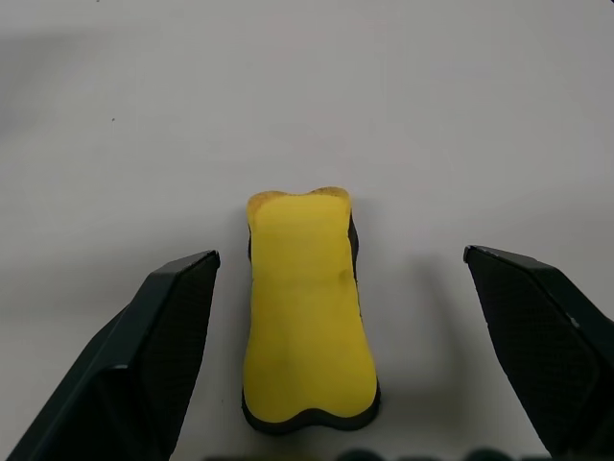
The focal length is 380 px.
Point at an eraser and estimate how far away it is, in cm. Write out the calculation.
Position in the image: (308, 308)
Endpoints: (301, 194), (312, 424)
Size in pixels = √((312 - 301)² + (424 - 194)²) = 230 px
True size ≈ 6.7 cm
Depth = focal length · true size / size in pixels = 380 · 6.7 / 230 = 11.1 cm
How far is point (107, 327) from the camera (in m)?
0.066
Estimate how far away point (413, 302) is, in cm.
12.0
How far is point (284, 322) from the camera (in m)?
0.103
